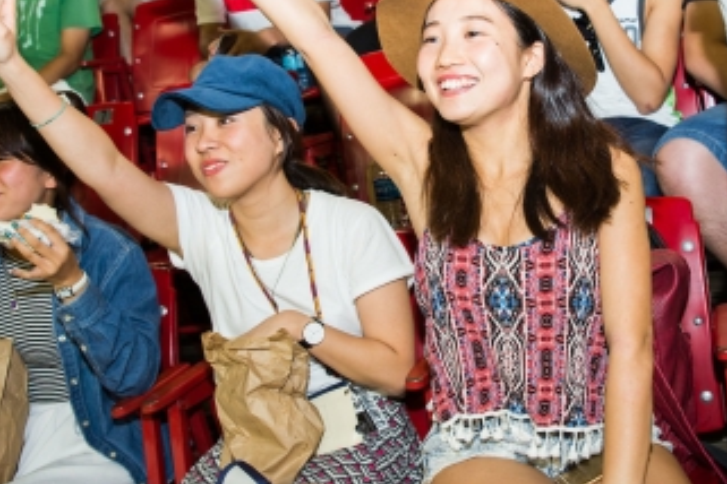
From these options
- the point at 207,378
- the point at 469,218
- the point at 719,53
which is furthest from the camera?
the point at 719,53

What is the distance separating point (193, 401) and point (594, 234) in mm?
958

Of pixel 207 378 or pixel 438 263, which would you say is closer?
pixel 438 263

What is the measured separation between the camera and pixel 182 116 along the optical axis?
257cm

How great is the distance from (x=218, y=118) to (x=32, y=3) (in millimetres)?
2714

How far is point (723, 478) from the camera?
212cm

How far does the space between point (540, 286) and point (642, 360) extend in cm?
21

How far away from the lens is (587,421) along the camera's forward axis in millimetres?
2118

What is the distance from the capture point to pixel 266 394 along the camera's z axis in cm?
223

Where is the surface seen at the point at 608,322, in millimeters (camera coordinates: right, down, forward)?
(415, 137, 2070)

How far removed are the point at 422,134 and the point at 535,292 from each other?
40 centimetres

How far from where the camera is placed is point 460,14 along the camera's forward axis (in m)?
2.13

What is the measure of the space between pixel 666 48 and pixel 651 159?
0.56 meters

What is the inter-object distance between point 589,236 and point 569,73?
0.33m

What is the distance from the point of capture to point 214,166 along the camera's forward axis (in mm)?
2400

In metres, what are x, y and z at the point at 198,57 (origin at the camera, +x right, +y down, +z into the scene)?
(-0.63, -0.71, 4.76)

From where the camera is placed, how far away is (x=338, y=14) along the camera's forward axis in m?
4.67

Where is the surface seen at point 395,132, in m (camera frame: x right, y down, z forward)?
(0.06, -0.20, 2.28)

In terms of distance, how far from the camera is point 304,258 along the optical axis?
247 cm

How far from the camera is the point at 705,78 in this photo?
10.4ft

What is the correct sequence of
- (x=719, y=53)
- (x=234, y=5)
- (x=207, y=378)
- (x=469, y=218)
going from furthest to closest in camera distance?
1. (x=234, y=5)
2. (x=719, y=53)
3. (x=207, y=378)
4. (x=469, y=218)

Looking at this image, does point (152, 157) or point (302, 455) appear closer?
point (302, 455)

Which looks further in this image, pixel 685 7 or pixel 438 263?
pixel 685 7
